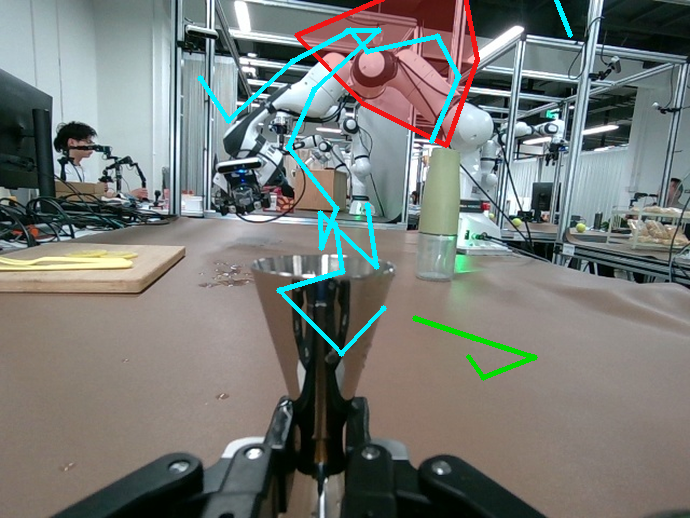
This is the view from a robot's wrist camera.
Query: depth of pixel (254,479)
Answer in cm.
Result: 10.5 centimeters
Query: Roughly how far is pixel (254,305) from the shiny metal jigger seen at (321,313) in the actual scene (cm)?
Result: 40.0 centimeters
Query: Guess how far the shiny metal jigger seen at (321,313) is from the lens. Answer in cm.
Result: 12.6 centimeters
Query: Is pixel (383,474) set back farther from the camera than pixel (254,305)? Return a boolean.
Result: false
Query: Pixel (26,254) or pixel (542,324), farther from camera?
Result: pixel (26,254)
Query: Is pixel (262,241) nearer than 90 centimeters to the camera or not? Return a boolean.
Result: false
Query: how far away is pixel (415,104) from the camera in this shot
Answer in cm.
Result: 106.8 centimeters
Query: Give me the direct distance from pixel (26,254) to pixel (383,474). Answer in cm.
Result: 73.9 centimeters
